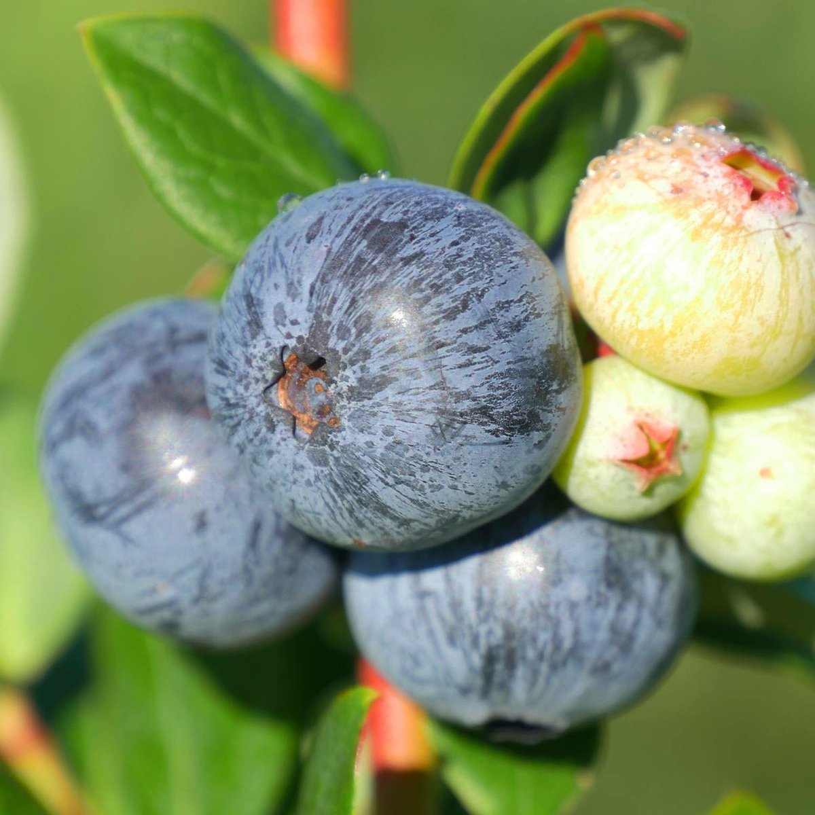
I'm curious how wide the green leaf @ (x=209, y=125) is. A rough figure will do.
8 millimeters
Would you mind estimating how wide the blueberry @ (x=396, y=365) is? A rough figure will do.
15 millimeters
